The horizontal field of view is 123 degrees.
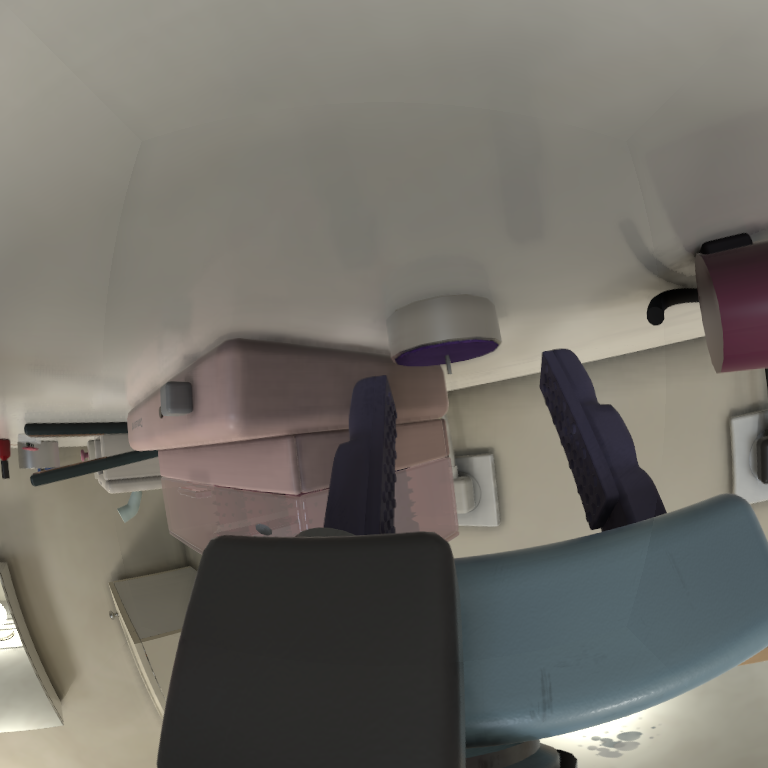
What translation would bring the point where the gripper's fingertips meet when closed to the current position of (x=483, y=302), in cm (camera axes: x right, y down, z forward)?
(2.8, -2.8, -1.3)

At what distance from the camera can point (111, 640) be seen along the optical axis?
771mm

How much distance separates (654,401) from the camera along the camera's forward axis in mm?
272

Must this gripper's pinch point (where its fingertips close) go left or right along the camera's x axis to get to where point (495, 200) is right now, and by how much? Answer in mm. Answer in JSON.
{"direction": "right", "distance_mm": 17}

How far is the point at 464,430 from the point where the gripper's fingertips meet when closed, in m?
0.307

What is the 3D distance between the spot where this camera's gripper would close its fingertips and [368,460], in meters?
0.036

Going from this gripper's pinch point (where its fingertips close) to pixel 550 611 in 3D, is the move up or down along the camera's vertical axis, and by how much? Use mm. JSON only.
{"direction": "down", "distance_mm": 30}

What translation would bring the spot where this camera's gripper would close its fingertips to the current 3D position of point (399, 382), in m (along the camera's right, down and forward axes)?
(0.004, -0.003, 0.049)

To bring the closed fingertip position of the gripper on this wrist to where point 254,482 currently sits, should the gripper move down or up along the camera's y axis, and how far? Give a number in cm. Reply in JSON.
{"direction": "down", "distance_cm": 3.8}

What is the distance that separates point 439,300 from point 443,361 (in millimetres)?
32

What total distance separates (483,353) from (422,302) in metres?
0.033

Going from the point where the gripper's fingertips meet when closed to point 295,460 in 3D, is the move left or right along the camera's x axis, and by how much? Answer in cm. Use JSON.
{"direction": "left", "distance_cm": 3.4}

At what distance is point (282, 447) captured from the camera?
0.406 ft

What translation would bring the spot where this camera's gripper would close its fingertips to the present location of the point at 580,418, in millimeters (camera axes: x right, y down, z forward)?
(47, 6, -37)

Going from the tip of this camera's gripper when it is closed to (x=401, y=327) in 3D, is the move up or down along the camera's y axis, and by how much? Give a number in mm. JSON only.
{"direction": "up", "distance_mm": 20}

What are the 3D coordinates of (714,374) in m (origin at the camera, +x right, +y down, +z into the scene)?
(0.304, -0.009, 0.231)

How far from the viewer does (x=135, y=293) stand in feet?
0.222

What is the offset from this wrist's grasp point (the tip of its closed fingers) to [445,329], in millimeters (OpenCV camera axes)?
(14, -18, -18)

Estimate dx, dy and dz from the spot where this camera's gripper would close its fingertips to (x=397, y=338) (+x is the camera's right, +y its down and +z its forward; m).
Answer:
(0.001, -0.017, -0.009)

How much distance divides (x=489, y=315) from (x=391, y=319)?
0.102 feet
